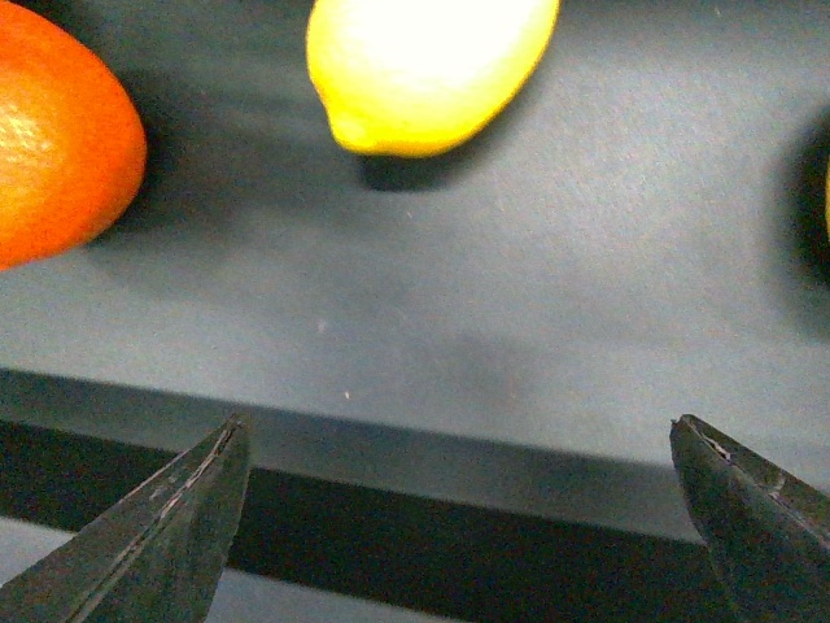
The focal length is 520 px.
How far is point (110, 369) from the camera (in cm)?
23.4
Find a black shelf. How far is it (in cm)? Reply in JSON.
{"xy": [545, 312], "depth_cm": 19.6}
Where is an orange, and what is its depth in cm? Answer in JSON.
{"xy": [57, 130], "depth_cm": 15.8}
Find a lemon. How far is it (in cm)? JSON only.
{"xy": [429, 65], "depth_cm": 14.2}
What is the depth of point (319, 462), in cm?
21.8
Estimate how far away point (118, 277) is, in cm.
23.0
